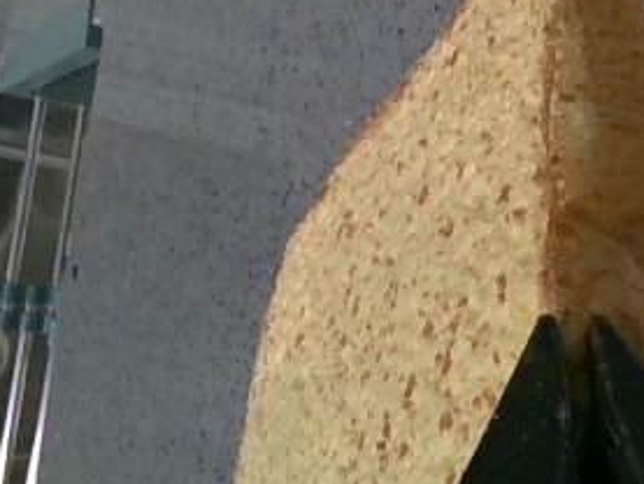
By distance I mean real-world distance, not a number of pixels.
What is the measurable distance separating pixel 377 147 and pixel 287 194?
16.6cm

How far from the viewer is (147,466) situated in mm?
430

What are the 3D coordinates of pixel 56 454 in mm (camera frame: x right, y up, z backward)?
(-139, -111, -539)

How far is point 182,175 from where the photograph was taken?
17.18 inches

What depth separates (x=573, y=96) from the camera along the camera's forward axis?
11.5 centimetres

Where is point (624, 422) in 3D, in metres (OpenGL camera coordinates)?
(0.026, -0.016, -0.080)

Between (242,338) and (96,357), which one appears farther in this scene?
(96,357)

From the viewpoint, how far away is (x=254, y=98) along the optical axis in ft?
1.25

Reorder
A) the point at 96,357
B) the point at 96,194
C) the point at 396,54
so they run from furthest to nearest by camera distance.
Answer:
the point at 96,194
the point at 96,357
the point at 396,54

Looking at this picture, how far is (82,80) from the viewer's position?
589 mm

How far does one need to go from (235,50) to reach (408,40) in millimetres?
132

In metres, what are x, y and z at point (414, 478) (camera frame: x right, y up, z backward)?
(0.014, -0.033, -0.136)

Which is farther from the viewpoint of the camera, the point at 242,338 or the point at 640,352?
the point at 242,338

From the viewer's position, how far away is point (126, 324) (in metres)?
0.47

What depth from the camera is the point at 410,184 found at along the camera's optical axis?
0.16 m

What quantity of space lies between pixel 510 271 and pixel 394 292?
0.136ft

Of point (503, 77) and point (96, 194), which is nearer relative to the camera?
point (503, 77)

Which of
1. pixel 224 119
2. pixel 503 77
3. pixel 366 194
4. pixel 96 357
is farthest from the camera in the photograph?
pixel 96 357

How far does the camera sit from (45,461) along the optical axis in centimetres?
55.3

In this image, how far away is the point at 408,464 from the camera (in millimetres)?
140

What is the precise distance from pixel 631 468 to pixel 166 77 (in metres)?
0.42

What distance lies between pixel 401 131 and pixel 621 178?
6.7 centimetres

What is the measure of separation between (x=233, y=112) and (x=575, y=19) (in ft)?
0.94
